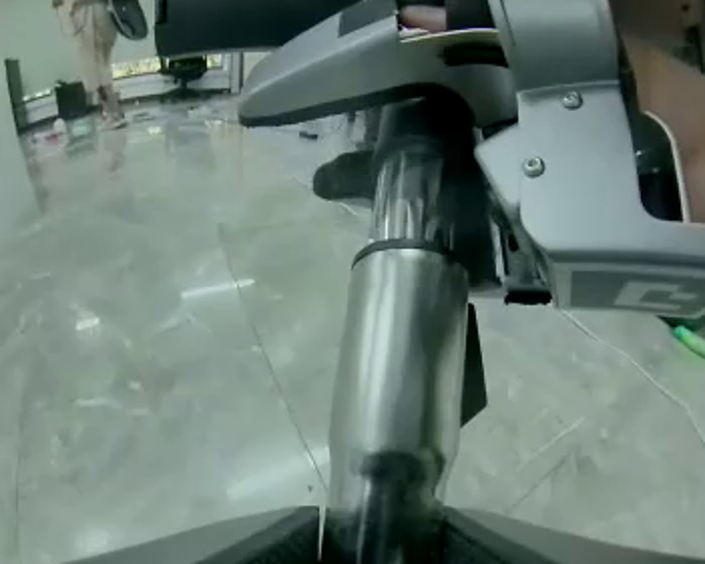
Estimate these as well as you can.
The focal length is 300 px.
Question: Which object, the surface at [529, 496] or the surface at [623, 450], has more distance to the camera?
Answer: Between the surface at [529, 496] and the surface at [623, 450], the greater distance from the camera belongs to the surface at [623, 450].

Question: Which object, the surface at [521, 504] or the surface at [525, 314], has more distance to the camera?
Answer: Between the surface at [521, 504] and the surface at [525, 314], the greater distance from the camera belongs to the surface at [525, 314].

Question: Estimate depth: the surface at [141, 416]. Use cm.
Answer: From the viewpoint of this photo, the surface at [141, 416] is 35.3 cm away.

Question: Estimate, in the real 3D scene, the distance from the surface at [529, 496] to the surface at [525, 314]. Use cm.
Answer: The Euclidean distance from the surface at [529, 496] to the surface at [525, 314] measures 46.5 cm.

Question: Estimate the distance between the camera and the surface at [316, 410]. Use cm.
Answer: The camera sees the surface at [316, 410] at a depth of 40.6 cm.

